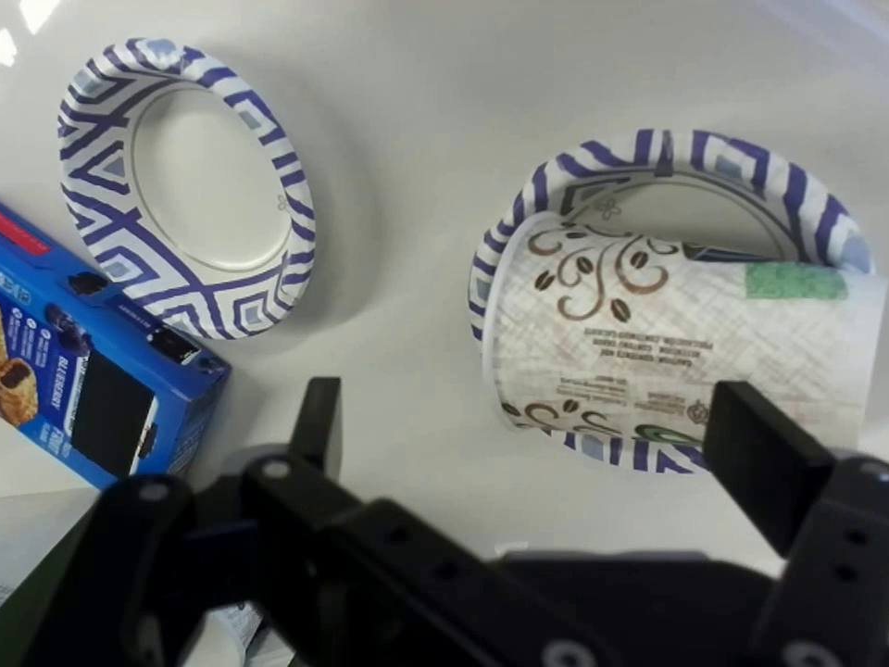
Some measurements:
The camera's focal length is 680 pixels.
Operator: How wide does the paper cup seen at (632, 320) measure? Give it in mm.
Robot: 66 mm
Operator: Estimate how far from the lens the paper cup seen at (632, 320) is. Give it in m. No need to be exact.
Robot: 0.21 m
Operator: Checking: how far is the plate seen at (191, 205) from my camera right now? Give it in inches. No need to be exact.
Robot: 15 in
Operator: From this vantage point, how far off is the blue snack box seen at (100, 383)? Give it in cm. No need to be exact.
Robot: 42 cm
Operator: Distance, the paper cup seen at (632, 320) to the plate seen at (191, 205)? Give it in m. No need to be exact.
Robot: 0.25 m
